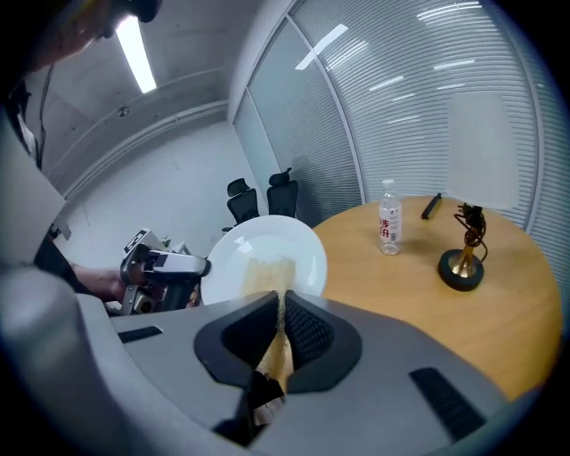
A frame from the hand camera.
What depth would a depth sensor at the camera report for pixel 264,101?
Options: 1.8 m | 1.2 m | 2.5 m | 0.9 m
1.2 m
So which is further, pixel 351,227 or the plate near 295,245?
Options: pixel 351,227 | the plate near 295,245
pixel 351,227
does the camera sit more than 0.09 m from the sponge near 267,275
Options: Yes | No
Yes
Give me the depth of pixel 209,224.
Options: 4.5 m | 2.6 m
2.6 m
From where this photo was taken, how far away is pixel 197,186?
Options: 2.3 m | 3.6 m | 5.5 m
2.3 m
